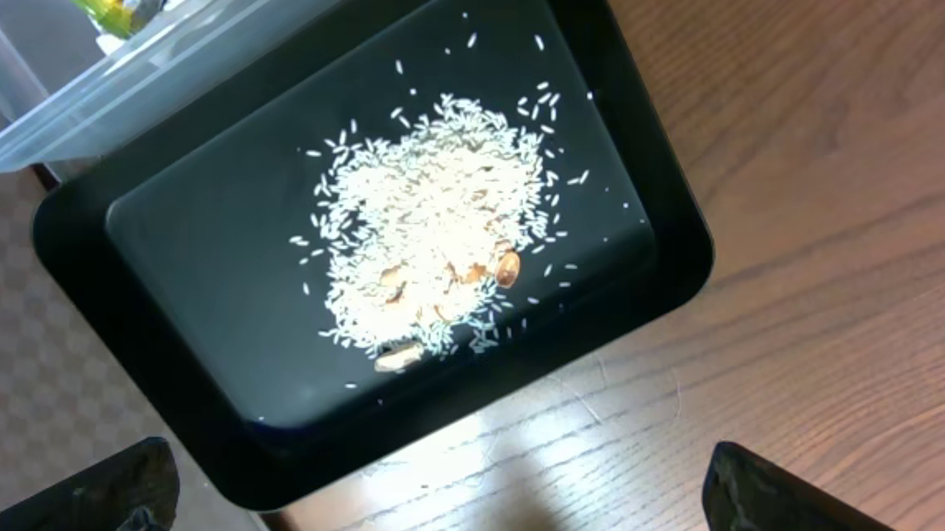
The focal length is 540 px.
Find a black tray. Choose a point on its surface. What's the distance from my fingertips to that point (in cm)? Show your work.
Where the fingertips would meet: at (432, 487), depth ≈ 9.5 cm
Black tray: at (165, 230), depth ≈ 27.6 cm
Ahead = object depth − fingertip depth = 27.6 − 9.5 = 18.1 cm
Right of the fingertips ≈ -13.9 cm
Down from the fingertips ≈ -6.6 cm
Total distance = √(ahead² + right² + down²) = √(18.1² + (-13.9)² + (-6.6)²) = 23.8 cm
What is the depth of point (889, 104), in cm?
26.0
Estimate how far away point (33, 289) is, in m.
0.284
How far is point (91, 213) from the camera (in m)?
0.265
